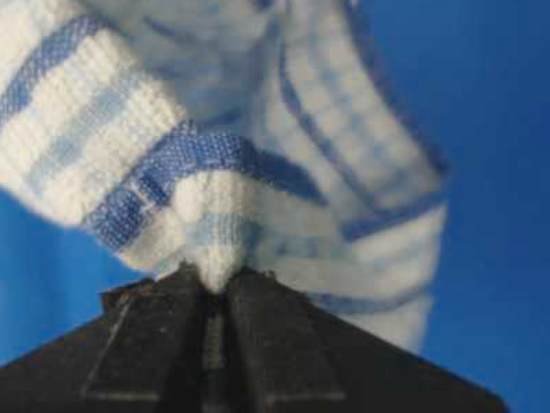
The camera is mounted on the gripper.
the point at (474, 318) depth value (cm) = 37.8
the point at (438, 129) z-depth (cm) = 39.4
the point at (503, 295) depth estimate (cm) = 38.0
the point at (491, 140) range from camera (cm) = 39.3
